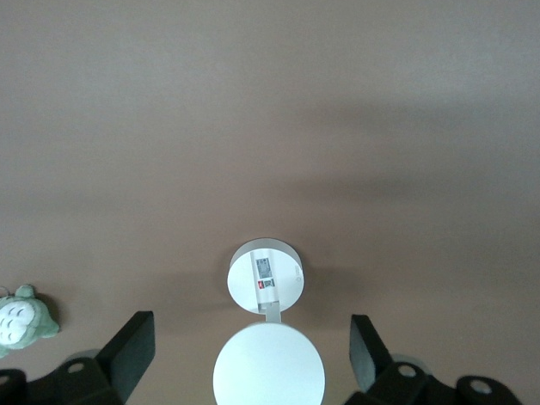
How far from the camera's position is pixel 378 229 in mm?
522

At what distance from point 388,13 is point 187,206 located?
0.38m

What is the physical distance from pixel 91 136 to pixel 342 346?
0.54m

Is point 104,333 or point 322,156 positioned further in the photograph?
point 104,333

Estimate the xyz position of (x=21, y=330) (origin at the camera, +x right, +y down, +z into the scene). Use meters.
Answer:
(-0.377, 0.195, 0.503)

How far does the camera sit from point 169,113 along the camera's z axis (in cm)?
46.5

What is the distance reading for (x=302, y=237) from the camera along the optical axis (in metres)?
0.53

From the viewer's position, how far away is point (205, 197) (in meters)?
0.50

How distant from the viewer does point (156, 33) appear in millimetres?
433

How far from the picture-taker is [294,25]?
0.43m

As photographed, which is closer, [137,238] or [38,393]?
[38,393]

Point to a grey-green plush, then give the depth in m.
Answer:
[21, 319], 0.506 m

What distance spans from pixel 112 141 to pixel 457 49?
490 millimetres

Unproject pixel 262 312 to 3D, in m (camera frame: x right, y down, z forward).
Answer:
(-0.012, 0.176, 0.529)

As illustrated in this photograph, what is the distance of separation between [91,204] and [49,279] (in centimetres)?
16.0

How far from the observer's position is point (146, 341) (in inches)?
5.66

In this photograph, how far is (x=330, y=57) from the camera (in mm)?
443

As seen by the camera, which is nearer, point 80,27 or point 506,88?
point 80,27
